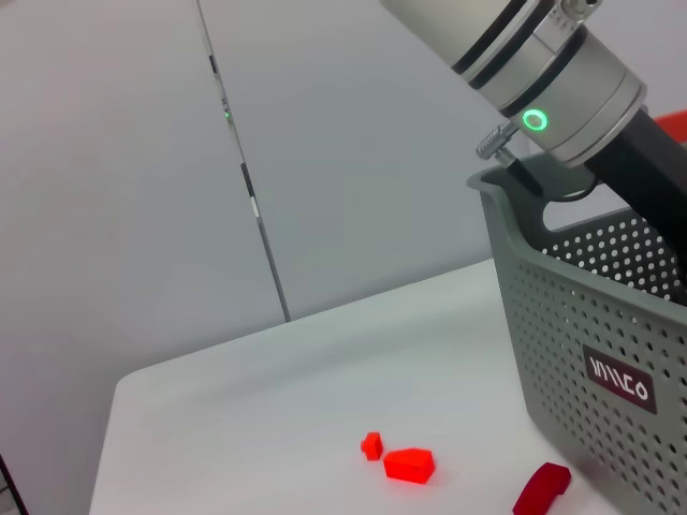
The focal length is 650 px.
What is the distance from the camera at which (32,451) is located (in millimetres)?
874

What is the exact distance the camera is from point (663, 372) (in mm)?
311

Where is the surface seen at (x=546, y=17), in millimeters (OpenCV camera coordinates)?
(98, -121, 328)

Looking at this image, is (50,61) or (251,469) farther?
(50,61)

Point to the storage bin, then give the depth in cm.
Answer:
[601,323], 34.6 cm

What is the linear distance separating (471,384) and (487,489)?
148 millimetres

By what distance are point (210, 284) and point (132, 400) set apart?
186mm

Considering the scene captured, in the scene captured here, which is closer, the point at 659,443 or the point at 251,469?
the point at 659,443

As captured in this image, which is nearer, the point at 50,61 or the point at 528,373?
the point at 528,373

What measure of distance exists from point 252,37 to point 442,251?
37.9 centimetres

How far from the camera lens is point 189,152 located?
81.5cm

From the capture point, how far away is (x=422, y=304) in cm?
80.6

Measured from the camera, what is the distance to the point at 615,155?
0.360m

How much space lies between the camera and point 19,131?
0.770m

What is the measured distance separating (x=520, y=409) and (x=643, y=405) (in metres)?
0.209

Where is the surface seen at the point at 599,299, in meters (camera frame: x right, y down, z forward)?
(0.129, 0.021, 0.338)

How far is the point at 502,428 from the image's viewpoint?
518mm

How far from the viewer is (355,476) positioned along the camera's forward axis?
0.506m
